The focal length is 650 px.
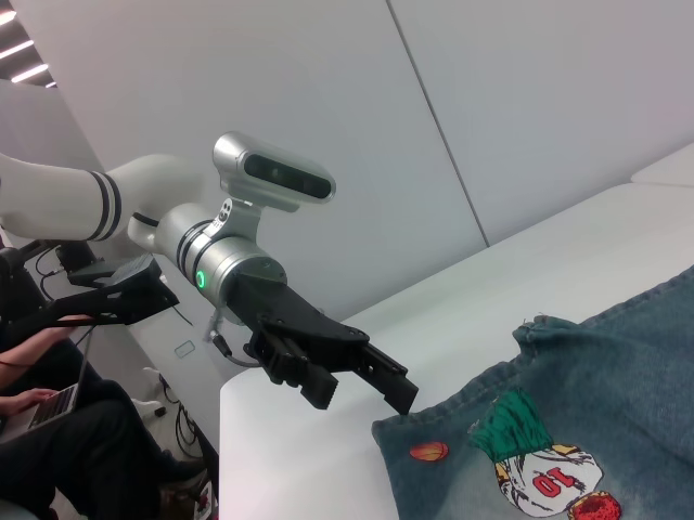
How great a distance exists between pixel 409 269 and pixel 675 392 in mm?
514

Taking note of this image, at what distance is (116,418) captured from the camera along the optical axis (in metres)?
1.639

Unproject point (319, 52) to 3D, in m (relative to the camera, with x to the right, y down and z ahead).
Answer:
(-0.042, -0.251, 0.792)

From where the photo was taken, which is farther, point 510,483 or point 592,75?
point 592,75

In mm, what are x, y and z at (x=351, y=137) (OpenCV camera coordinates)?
(-3, -156, 823)

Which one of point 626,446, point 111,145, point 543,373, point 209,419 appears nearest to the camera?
point 626,446

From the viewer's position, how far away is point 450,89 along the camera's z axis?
2.735 ft

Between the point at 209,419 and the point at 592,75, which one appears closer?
the point at 592,75

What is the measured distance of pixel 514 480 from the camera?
393 millimetres

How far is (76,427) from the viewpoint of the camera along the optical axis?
1586 millimetres

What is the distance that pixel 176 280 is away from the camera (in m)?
0.838

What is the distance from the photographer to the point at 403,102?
0.825 metres

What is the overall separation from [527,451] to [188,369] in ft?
5.290

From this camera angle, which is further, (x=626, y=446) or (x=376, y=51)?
(x=376, y=51)

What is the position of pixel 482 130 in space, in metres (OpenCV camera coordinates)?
(0.166, -0.170, 0.854)

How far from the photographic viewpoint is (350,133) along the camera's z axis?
0.821 meters

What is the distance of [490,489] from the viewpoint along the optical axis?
0.394 metres

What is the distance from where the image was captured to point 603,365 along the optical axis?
43.7 cm

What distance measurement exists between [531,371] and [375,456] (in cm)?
13.5

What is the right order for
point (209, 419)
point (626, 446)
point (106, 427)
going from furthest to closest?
point (209, 419)
point (106, 427)
point (626, 446)

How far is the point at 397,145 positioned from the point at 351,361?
44.3 cm

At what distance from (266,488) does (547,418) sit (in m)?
0.238

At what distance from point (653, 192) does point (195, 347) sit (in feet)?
4.610
